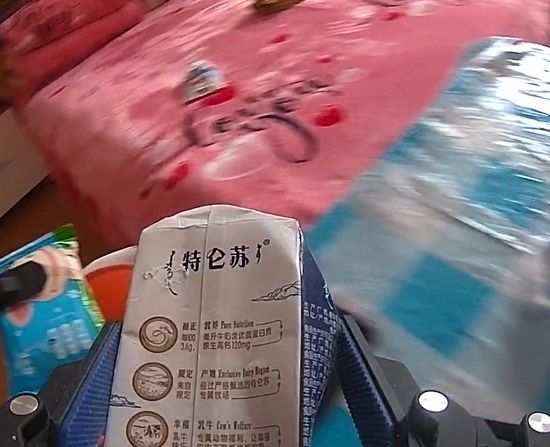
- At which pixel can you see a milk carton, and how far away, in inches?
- column 206, row 379, 3.7 in
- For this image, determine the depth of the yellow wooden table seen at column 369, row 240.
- The camera can't see the yellow wooden table from here.
